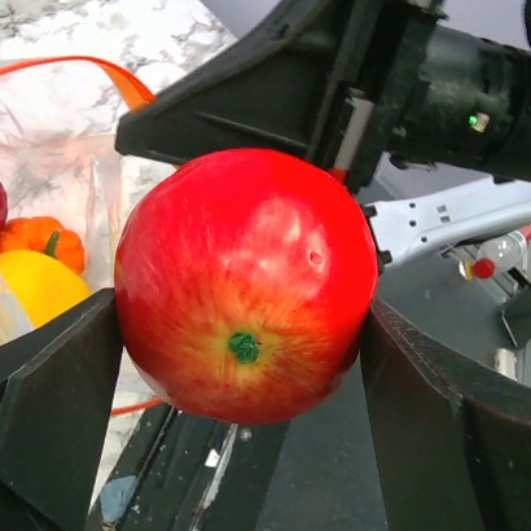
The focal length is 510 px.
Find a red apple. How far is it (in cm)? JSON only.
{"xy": [244, 279], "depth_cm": 11.5}
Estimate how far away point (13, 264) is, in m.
0.317
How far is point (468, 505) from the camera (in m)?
0.069
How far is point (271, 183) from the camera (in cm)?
12.5
